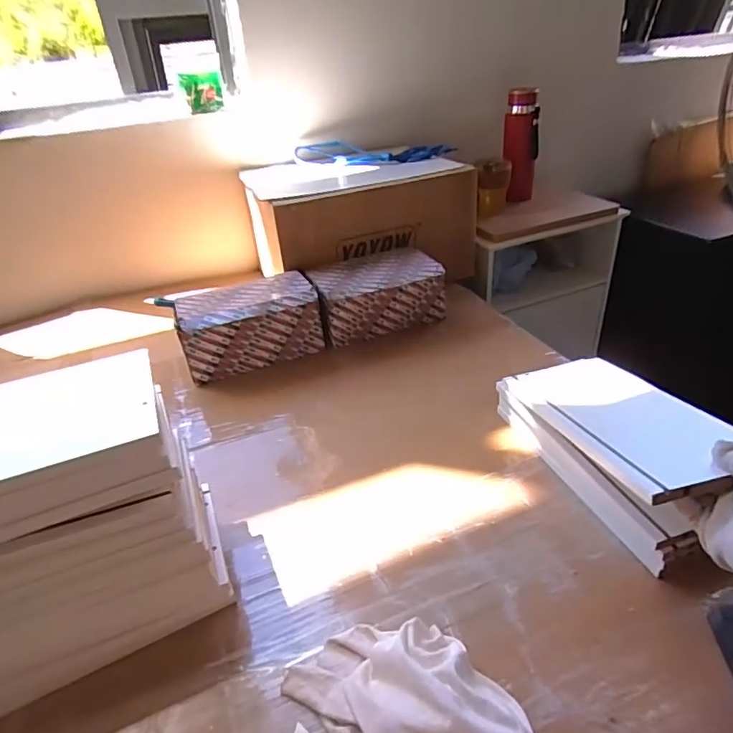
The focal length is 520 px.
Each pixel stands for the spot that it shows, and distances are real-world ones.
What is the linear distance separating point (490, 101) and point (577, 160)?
0.355 m

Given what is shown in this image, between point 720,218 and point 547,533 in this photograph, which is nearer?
point 547,533

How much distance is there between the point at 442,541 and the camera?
581 mm

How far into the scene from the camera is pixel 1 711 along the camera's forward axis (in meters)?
0.468

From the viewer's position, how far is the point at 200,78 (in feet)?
3.604

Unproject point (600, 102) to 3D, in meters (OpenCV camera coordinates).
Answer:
(0.735, -0.827, 1.636)

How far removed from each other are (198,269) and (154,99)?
1.253 feet

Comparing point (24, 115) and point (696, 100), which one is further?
point (696, 100)

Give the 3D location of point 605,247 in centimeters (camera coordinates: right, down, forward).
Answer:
(62.3, -31.1, 135.7)

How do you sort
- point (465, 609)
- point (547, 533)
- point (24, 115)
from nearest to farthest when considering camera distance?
1. point (465, 609)
2. point (547, 533)
3. point (24, 115)

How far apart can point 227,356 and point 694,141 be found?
5.647 feet

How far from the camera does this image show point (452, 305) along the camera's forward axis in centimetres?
105.8

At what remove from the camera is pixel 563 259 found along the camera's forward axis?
140.9 cm

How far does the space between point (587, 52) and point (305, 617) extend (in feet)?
5.664

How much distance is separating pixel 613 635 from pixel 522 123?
1164 mm

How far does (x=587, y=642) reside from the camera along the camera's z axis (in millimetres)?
477

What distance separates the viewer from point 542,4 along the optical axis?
1.489 metres

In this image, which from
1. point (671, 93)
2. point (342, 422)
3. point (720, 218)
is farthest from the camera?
point (720, 218)

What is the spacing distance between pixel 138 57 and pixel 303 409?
108.1 centimetres

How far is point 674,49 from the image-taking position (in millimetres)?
1668

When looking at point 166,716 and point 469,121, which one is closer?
point 166,716

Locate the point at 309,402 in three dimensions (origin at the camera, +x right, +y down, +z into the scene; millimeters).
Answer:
(-99, 62, 904)

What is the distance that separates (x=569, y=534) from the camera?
58.2 centimetres
